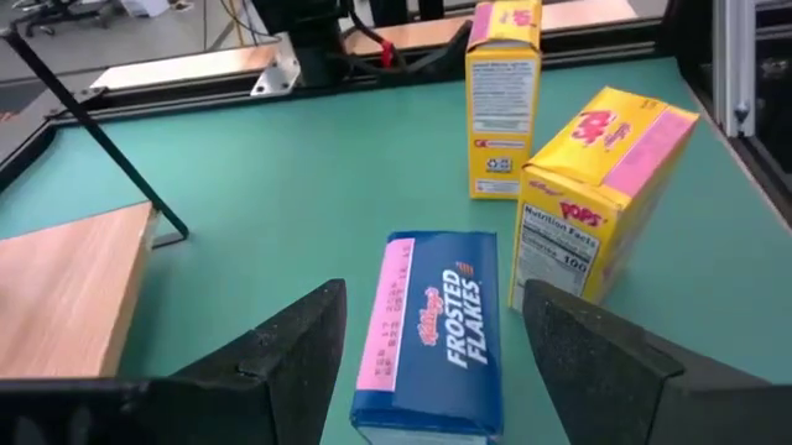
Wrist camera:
If the robot picked up the yellow box seen at (504, 57) and set it down at the small blue cardboard cereal box seen at (427, 394), would the object move farther from the camera or closer to the camera?
[a] closer
[b] farther

[a]

On screen, relative to the yellow box seen at (504, 57), is the small blue cardboard cereal box seen at (427, 394) up or down?
[a] down
[b] up

[a]

To bring the yellow box seen at (504, 57) into line with the stationary gripper, toward which side of the picture should it be moved?
[a] right
[b] left

[b]

